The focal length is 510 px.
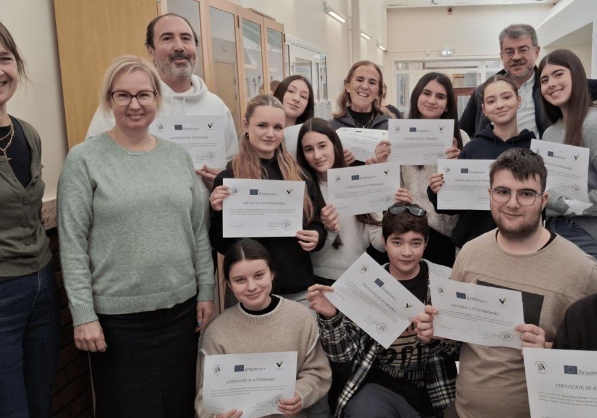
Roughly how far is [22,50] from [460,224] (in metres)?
2.26

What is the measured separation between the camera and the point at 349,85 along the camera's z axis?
3.20 m

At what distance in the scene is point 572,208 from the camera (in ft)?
7.00

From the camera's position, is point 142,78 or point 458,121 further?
point 458,121

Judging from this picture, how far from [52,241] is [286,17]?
488 cm

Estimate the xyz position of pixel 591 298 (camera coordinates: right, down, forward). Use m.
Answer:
(0.89, 0.27, 1.59)

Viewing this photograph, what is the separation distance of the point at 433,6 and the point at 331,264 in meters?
14.2

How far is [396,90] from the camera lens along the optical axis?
16.0 meters

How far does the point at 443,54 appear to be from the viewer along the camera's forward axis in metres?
14.8

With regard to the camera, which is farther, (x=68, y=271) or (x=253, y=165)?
(x=253, y=165)

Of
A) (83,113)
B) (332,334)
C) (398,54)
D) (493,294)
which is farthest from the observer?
(398,54)

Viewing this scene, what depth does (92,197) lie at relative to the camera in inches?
72.3

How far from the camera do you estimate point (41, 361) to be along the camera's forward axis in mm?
1829

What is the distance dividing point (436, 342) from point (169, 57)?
1.80m

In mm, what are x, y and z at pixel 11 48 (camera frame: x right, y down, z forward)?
(-937, -523, 1627)

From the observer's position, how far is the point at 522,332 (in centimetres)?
169

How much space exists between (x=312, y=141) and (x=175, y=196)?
2.82 ft

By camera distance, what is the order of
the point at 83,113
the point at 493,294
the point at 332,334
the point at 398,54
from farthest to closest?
the point at 398,54 > the point at 83,113 > the point at 332,334 > the point at 493,294

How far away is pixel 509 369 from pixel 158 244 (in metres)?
1.30

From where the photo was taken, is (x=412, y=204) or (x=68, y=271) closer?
(x=68, y=271)

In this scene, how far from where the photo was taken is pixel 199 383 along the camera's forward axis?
239cm

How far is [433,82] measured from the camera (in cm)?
277

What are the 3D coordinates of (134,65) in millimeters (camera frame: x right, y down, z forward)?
(-615, -538, 1888)
